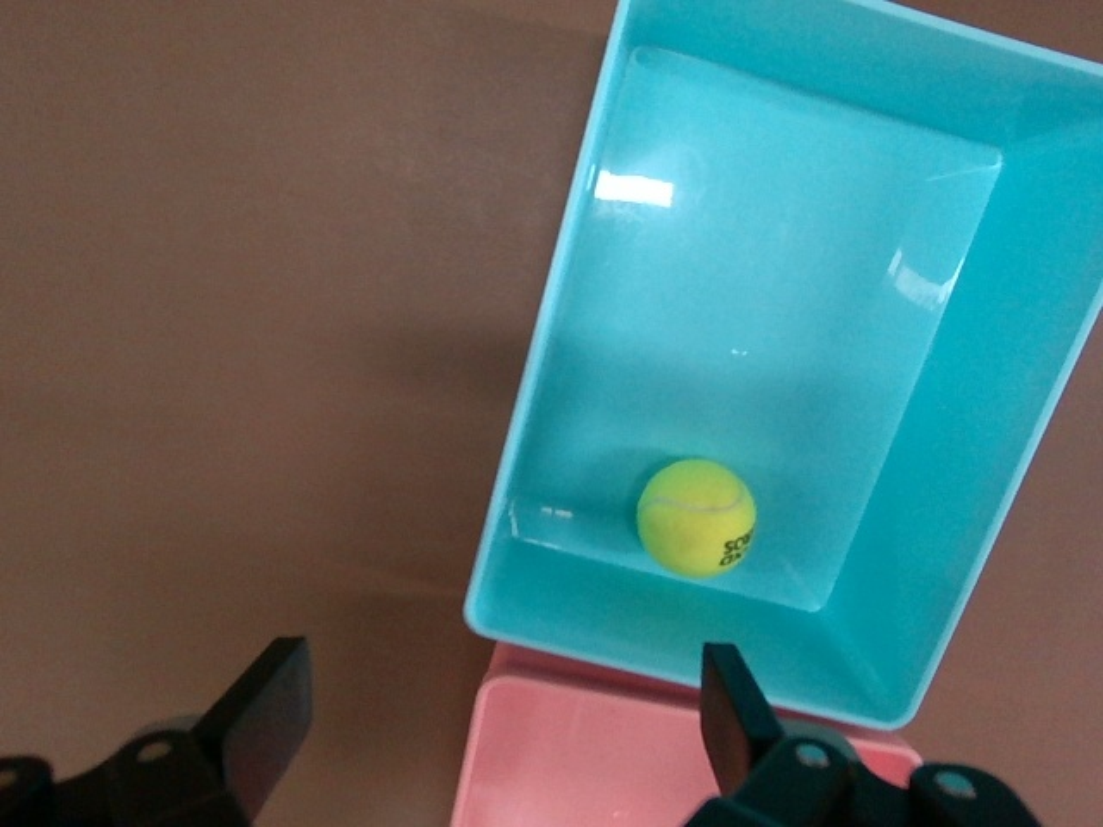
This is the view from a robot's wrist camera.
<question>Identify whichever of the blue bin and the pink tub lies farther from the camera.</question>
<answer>The pink tub.</answer>
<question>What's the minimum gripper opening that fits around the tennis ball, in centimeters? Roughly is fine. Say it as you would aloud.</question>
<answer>Seven centimetres.</answer>
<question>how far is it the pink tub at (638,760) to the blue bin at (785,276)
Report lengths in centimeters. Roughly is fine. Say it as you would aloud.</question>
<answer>Thirty-four centimetres.</answer>
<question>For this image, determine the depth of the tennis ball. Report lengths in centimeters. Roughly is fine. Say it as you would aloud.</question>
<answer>Thirty-six centimetres.</answer>
